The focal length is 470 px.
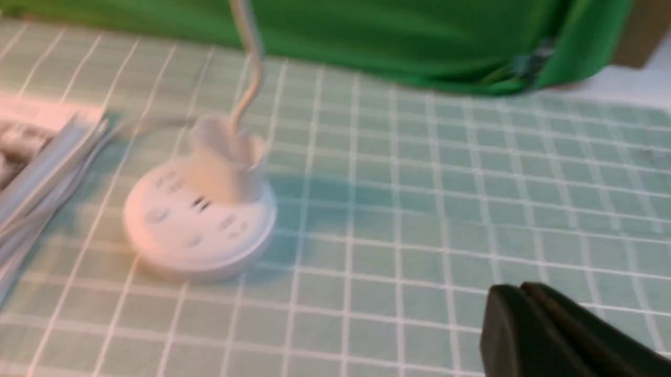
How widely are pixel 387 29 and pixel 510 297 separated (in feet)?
1.79

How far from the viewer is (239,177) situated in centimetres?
41.3

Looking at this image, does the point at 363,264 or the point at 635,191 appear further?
the point at 635,191

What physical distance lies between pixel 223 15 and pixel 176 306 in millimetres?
360

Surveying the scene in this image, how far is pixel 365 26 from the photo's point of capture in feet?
1.95

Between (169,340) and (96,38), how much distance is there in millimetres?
416

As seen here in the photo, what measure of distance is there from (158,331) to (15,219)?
0.16m

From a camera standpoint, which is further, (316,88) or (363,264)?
(316,88)

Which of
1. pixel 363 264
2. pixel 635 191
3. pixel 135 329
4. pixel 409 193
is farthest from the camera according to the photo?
pixel 635 191

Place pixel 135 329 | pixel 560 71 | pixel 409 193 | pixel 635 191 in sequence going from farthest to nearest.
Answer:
1. pixel 560 71
2. pixel 635 191
3. pixel 409 193
4. pixel 135 329

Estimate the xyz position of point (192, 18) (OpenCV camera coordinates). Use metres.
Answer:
(-0.188, -0.220, 0.586)

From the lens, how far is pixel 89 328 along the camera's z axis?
0.39m

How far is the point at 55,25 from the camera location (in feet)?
1.99

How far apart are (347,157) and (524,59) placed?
0.881ft

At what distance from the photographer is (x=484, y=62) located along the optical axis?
0.61 meters

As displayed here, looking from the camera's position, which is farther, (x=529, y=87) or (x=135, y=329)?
(x=529, y=87)

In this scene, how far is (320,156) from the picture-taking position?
526mm

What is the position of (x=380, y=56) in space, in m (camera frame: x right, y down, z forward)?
(0.046, -0.185, 0.625)

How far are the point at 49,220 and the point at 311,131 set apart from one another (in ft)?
0.90

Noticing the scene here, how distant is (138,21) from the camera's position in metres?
0.60

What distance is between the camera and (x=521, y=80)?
0.62 metres

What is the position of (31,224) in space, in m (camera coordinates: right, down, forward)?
(-0.275, 0.024, 0.419)

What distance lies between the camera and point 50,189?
43.9 cm
